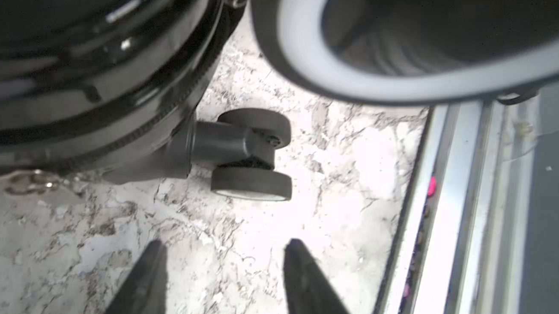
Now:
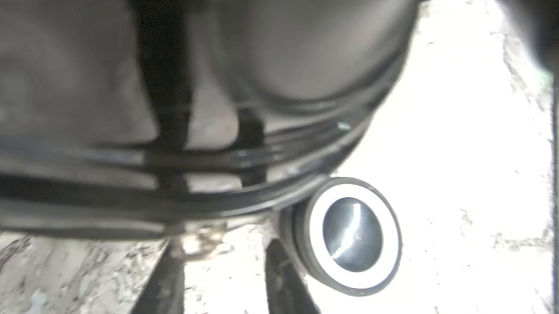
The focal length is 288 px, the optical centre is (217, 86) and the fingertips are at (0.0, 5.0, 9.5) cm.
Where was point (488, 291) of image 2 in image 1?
[364, 152]
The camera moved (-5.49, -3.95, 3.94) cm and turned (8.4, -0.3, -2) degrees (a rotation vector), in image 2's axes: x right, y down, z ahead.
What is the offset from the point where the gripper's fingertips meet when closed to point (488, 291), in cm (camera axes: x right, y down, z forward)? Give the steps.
In image 1: (364, 152)
Lens distortion: small
Corrected for the turn = (364, 152) rotated by (-8.4, 0.3, 2) degrees = (370, 204)
Parallax in x = 370 - 488 = -118 px
Pixels from centre = 370 - 217 = 153 px
Depth = (focal length · move right - pixels from centre · move ahead) / parallax = (288 · (-5.49) - 153 · 3.94) / (-118) = (-1581.12 - 602.82) / (-118) = -2183.94 / (-118) = 18.5 cm
Right of the camera ≈ 17.5 cm
Down from the camera ≈ 12.3 cm
Offset = (right, down, depth) - fingertips = (17.5, 12.3, 18.5) - (0.0, 5.0, 9.5) = (17.5, 7.3, 9.0) cm
Between the fingers? no
